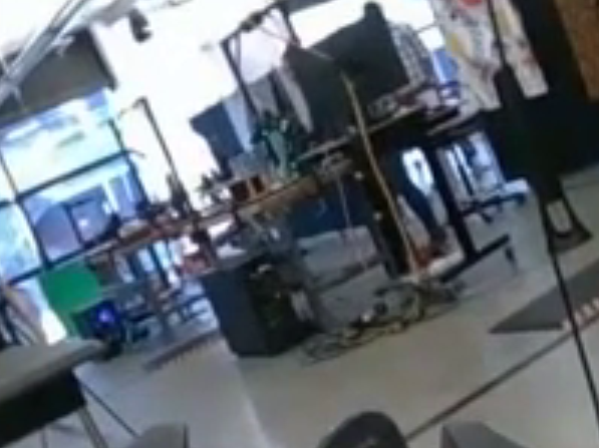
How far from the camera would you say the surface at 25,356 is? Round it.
The depth is 124 cm.
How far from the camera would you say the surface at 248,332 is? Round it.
The depth is 505 cm.
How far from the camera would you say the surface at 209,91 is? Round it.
The depth is 552 cm.
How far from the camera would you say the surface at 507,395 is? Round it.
The depth is 326 cm.
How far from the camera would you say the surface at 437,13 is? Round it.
The depth is 514 cm.
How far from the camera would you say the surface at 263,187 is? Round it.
The depth is 511 cm.
